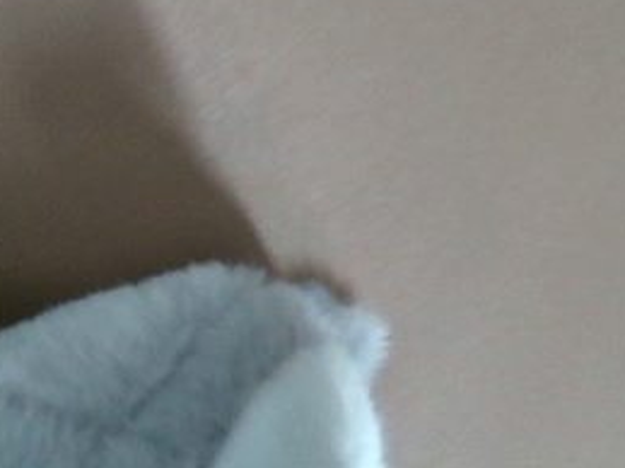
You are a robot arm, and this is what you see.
greater camera distance (point 464,126, point 44,435) - point 464,126
d(point 242,174, point 310,276) - 0.025 meters
sensor-to-point 95,10 distance - 0.135 meters
closest between point 466,433 and point 310,276 - point 310,276
